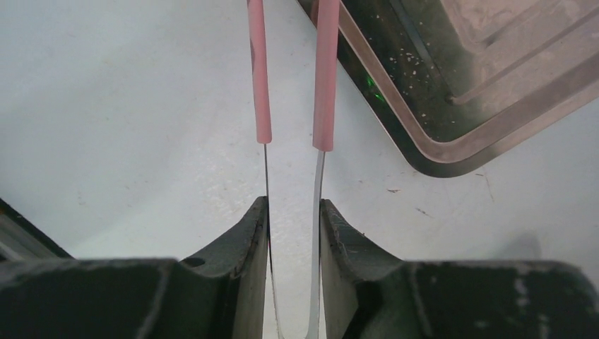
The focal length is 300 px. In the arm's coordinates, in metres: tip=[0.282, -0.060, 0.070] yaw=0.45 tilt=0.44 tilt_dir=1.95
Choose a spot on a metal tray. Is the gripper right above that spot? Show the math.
Metal tray: at (470, 70)
Where the gripper would land: (294, 155)
Error right in the image ≈ 0.107 m
Error up in the image ≈ 0.057 m
Image right, in the arm's axes = (cos(yaw), sin(yaw)) = (cos(0.45), sin(0.45)) = (0.900, 0.435)
Image up, in the arm's axes = (-sin(yaw), cos(yaw)) = (-0.435, 0.900)
Move = error right × image right + error up × image up = 0.107 × (0.900, 0.435) + 0.057 × (-0.435, 0.900) = (0.072, 0.098) m
New position = tip + move = (0.282, -0.060) + (0.072, 0.098) = (0.354, 0.038) m
Distance to move = √(0.072² + 0.098²) = 0.122 m
Lined up (within 0.02 m)? 0.122 ≥ 0.02, so no
